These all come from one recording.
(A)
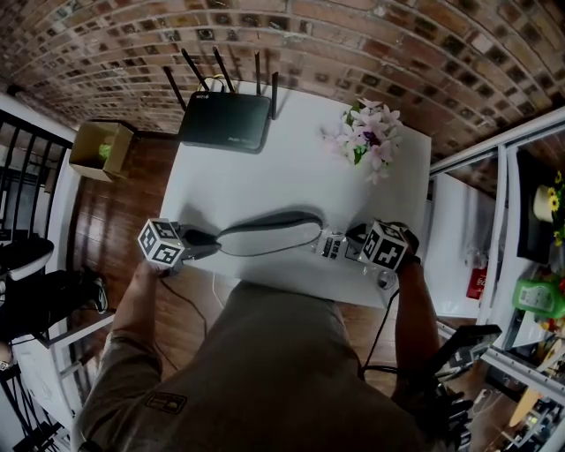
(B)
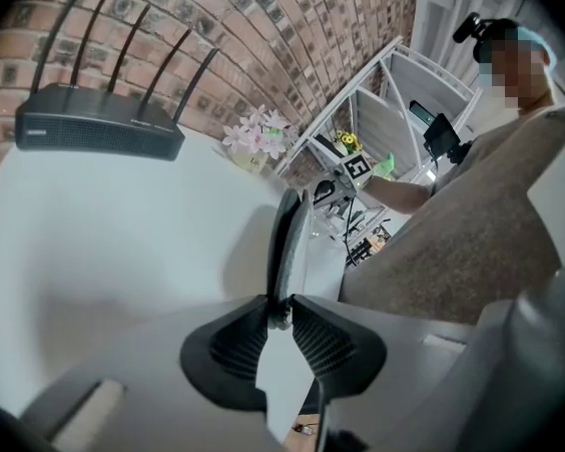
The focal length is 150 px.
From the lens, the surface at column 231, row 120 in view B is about 0.46 meters away.
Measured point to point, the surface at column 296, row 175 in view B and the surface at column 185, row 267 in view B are 1.15 meters apart.
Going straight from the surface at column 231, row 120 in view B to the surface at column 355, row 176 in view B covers 0.46 meters.
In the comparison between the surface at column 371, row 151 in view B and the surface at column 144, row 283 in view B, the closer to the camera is the surface at column 144, row 283 in view B.
